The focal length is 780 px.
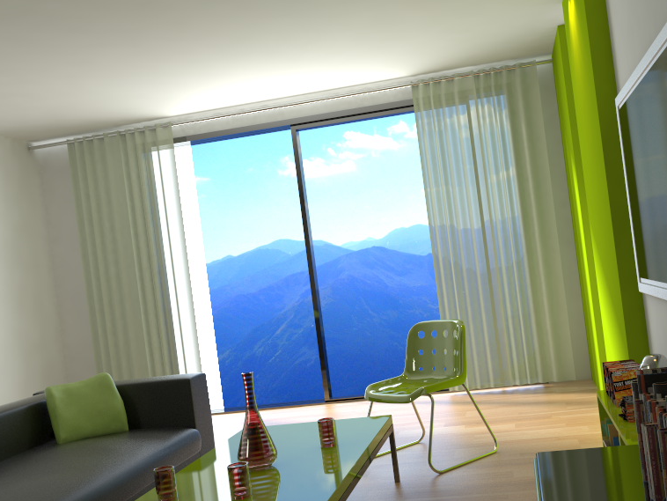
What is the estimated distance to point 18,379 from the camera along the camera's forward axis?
21.7 feet

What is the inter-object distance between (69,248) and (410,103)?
337cm

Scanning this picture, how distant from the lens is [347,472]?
298cm

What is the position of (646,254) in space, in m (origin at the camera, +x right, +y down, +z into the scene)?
(1.37, 0.02, 3.35)

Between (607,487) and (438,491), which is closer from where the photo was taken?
(607,487)

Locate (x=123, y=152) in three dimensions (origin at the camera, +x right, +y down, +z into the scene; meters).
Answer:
(-1.85, -0.86, 7.03)

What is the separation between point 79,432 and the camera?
14.2 ft

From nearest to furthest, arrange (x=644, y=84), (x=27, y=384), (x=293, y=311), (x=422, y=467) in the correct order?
1. (x=644, y=84)
2. (x=422, y=467)
3. (x=27, y=384)
4. (x=293, y=311)

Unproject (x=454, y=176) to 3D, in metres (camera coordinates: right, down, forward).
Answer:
(0.99, -0.60, 6.34)

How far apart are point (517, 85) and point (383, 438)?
11.7 ft

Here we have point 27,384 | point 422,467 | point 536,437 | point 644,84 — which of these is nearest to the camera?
point 644,84

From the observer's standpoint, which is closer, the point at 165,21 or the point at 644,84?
the point at 644,84

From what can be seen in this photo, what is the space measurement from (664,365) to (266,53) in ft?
11.5

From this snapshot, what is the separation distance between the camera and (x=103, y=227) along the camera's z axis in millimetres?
7078

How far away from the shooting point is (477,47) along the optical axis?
5.78m

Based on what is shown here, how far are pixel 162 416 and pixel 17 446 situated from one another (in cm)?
78

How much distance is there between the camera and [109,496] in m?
3.43

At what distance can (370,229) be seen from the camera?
12895 mm

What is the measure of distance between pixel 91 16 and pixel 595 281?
3612mm

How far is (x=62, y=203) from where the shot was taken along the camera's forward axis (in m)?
7.29

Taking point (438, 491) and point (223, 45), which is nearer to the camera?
point (438, 491)

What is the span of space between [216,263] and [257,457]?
9682 mm

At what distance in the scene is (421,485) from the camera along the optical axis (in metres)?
3.87
